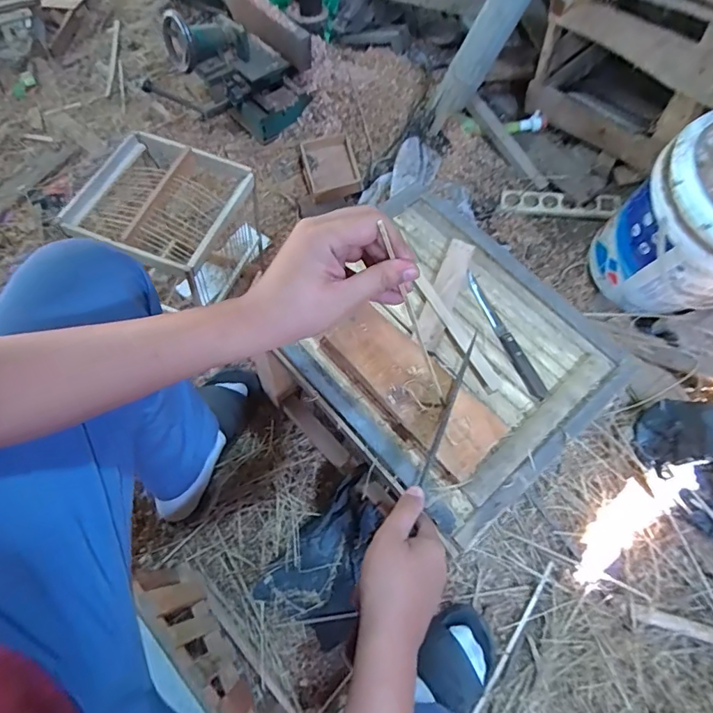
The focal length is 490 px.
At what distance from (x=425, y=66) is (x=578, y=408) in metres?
1.13

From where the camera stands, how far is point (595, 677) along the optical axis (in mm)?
791

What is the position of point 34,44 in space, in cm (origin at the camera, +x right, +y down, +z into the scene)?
(-89.3, -86.6, 130.8)

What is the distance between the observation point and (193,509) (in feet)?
2.81

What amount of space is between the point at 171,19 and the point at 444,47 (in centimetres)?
79.0

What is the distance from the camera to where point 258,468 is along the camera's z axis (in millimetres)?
871

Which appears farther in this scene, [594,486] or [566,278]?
[566,278]

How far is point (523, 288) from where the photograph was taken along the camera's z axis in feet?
2.22

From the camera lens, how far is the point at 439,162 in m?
1.16

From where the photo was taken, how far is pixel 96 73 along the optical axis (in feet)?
4.21

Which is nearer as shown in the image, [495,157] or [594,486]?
[594,486]

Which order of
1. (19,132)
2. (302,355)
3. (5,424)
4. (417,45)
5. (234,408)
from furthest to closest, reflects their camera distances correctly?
(417,45)
(19,132)
(234,408)
(302,355)
(5,424)

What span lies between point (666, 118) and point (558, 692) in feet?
3.72

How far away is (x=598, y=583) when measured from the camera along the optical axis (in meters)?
0.86

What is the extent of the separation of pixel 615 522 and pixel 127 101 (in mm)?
1477

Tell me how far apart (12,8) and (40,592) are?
154.4cm

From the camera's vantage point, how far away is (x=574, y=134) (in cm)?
124.2

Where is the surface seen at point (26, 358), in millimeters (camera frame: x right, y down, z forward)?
(-236, 1, 348)

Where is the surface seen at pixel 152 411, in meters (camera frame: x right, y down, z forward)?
(-0.247, 0.065, 0.596)

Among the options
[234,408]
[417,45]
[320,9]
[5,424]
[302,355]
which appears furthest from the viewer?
[417,45]

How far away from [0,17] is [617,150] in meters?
1.64

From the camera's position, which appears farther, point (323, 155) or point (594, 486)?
point (323, 155)

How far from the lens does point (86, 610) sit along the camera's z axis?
45.4 centimetres
